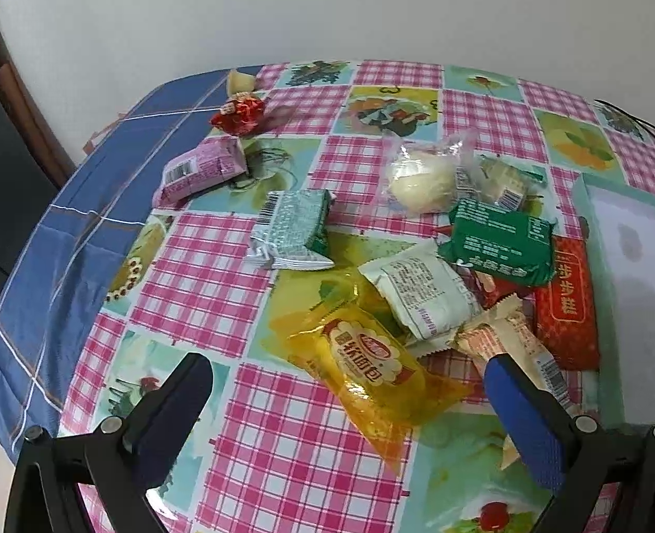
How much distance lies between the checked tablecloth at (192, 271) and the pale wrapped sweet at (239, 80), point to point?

32.3 centimetres.

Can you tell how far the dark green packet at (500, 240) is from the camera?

17.9 centimetres.

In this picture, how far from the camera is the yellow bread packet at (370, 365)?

15.6 centimetres.

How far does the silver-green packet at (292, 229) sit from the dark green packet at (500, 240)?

14.6 centimetres.

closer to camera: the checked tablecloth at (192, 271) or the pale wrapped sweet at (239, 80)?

The checked tablecloth.

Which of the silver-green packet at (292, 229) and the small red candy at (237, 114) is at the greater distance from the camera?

The small red candy.

